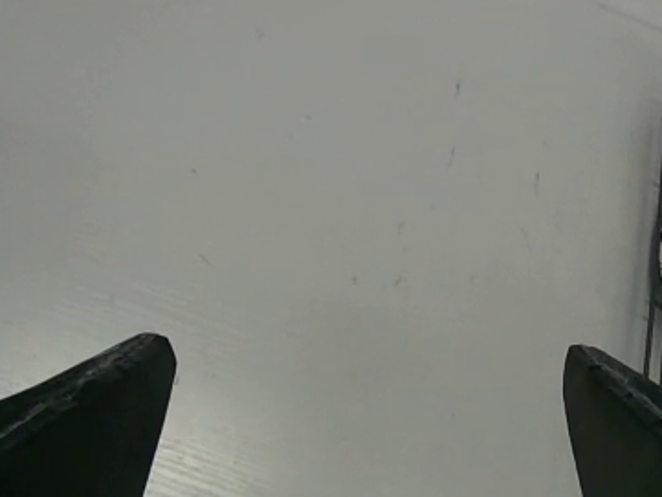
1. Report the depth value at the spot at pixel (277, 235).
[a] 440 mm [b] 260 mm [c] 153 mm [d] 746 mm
a
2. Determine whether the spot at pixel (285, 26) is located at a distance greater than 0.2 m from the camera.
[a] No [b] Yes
b
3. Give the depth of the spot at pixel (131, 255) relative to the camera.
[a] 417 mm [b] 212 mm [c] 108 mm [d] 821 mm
a
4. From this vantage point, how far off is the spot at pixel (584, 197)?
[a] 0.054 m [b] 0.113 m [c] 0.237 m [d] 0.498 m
d
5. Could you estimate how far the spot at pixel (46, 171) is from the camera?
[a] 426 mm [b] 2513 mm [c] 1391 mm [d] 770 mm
a
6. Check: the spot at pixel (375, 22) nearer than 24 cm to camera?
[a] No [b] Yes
a
